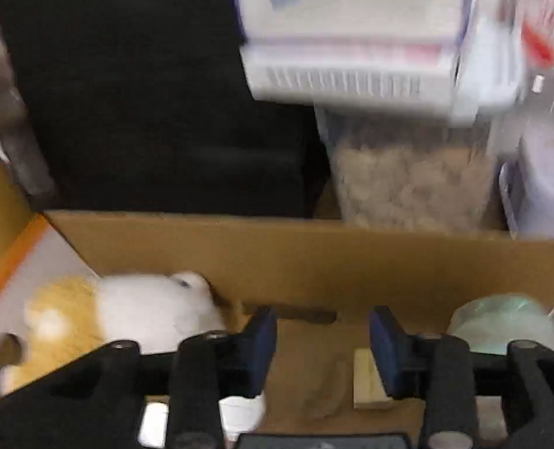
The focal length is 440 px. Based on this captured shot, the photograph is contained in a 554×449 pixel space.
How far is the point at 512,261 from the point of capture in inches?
7.29

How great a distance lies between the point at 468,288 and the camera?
0.664 ft

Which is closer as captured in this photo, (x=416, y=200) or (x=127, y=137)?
(x=416, y=200)

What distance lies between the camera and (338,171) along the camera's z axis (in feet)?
0.856

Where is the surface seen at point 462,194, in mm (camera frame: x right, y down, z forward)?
(104, -16, 230)

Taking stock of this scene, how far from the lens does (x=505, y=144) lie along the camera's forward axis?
0.255 m

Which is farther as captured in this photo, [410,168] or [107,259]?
[107,259]

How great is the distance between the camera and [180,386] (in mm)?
75

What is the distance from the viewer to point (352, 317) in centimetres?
23.8

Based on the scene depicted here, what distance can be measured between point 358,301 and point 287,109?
11.7 cm

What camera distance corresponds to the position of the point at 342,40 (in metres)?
0.168

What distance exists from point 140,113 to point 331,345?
0.657ft

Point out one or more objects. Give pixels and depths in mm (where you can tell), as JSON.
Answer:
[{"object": "plush", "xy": [118, 318], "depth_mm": 216}, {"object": "box", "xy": [311, 259], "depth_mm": 226}, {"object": "wooden block", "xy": [370, 382]}]

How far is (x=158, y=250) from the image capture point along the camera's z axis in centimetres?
25.5

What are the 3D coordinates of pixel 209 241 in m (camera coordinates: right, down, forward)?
(-0.037, 0.010, 0.240)

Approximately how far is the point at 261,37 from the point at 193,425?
0.164 metres

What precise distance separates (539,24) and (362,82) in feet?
0.482

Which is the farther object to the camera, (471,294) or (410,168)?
(410,168)
